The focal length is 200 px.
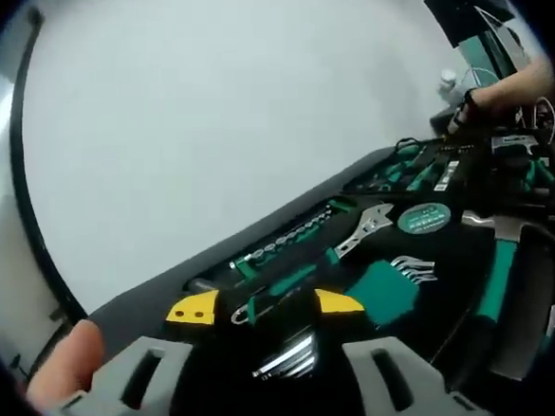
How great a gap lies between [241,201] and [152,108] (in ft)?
1.153

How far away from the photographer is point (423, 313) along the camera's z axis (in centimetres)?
7.4

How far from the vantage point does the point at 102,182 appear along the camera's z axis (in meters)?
0.360

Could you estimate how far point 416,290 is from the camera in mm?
92

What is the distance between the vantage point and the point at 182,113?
43.4cm

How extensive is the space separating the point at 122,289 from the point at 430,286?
61.3cm

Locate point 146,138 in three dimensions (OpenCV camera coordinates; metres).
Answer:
(-0.325, -0.172, 0.403)

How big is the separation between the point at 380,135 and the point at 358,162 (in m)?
0.286

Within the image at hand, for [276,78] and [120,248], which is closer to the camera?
[120,248]

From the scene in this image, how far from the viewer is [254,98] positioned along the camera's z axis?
1.674 feet

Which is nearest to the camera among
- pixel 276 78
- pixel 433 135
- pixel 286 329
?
pixel 286 329

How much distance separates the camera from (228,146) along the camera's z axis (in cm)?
49.3

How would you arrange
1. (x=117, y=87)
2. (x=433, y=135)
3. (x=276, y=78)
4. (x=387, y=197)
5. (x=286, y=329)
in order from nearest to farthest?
(x=286, y=329) → (x=387, y=197) → (x=117, y=87) → (x=276, y=78) → (x=433, y=135)

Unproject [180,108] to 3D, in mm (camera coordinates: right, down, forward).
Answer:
(-249, -257, 431)

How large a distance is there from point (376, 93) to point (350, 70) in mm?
166

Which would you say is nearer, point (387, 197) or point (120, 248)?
point (387, 197)

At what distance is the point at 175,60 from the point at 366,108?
2.365 feet

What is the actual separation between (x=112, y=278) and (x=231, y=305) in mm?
464

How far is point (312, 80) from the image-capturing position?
0.584 metres

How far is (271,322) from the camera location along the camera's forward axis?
121 mm

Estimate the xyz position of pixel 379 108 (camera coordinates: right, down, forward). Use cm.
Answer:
(45.6, -44.0, 73.5)

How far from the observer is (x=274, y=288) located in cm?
16.4

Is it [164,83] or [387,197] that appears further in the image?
[164,83]
